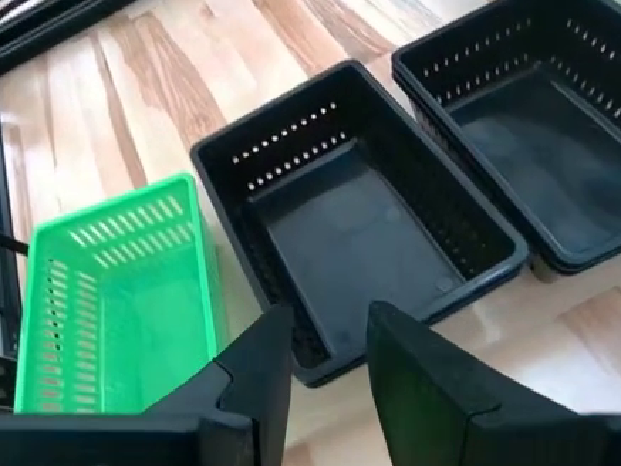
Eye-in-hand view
Pixel (333, 199) is how far from the camera in mm? No need to be exact. About 335 millimeters
Compare pixel (245, 368) with pixel (145, 132): which one is closer to the camera? Pixel (245, 368)
How much further from the camera does pixel (174, 158) appear to be than pixel (289, 282) in mm? No need to be exact. About 119 millimeters
What depth would a depth sensor at the camera report for pixel (405, 183) in mm? No need to be exact. About 308 millimeters
need distance pixel (174, 158) to pixel (245, 368)
Report lengths in mm. No need to be exact. About 383 millimeters
Please report the distance between the lens and pixel (10, 80). Report lengths in mm. No need to be exact. About 546 millimeters
From pixel (405, 183), how far is pixel (10, 80) in mm? No need to be exact. About 515 millimeters
